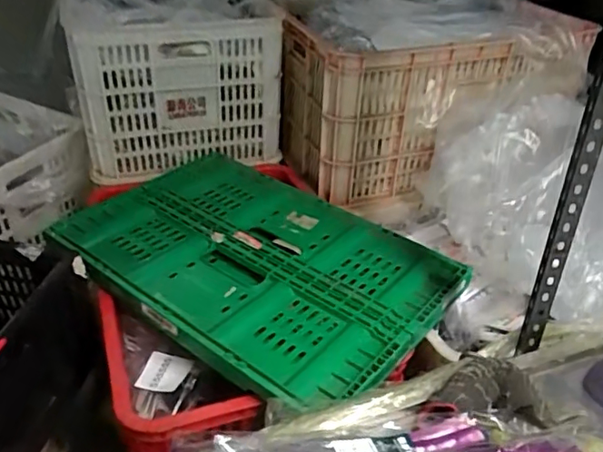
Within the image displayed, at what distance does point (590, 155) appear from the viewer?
58.5cm

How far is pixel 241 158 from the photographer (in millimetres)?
1327

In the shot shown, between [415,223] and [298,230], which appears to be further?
[415,223]

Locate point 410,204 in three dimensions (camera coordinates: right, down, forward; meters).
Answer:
(0.234, -0.046, 1.199)

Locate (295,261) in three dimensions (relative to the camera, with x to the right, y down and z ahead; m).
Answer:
(-0.010, 0.060, 0.927)

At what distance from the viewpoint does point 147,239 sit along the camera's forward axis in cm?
100.0

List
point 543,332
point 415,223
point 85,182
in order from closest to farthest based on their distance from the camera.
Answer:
point 543,332
point 415,223
point 85,182

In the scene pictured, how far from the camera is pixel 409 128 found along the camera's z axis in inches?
45.33

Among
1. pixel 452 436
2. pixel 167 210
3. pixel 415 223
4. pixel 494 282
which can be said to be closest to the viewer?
pixel 452 436

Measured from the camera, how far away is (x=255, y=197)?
3.744 ft

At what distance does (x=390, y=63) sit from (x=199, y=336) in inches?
25.08

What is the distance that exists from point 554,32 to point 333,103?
48.3 cm

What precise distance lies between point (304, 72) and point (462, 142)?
43.0 centimetres

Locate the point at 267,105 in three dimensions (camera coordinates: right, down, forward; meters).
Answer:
(-0.081, -0.285, 1.314)

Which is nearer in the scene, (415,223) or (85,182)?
(415,223)

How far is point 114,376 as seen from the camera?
75.0cm

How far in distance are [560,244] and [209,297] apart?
0.511 meters

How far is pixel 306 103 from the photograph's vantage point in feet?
4.058

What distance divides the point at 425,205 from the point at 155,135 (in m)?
0.612

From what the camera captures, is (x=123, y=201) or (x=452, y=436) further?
(x=123, y=201)

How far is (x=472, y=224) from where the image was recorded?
99.8 centimetres

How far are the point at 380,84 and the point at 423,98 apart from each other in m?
0.096

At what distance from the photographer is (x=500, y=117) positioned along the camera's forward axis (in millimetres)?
1006
